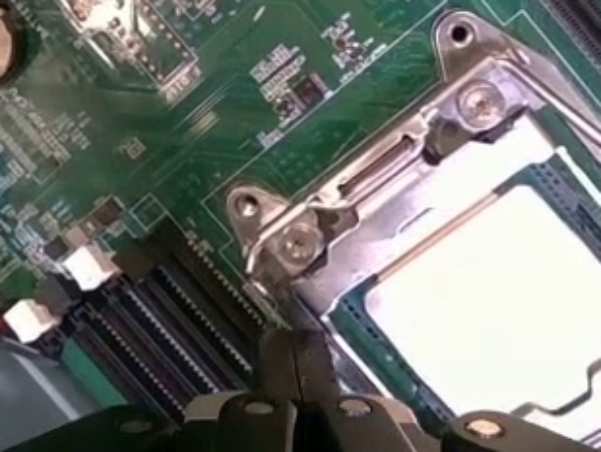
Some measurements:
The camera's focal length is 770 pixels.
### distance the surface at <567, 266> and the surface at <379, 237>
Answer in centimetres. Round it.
4 cm.

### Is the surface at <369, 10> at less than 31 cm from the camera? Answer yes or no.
Yes.

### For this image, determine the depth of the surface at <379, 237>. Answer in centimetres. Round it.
16 cm.

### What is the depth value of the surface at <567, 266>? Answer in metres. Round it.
0.16 m.

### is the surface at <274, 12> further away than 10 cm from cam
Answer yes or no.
Yes.

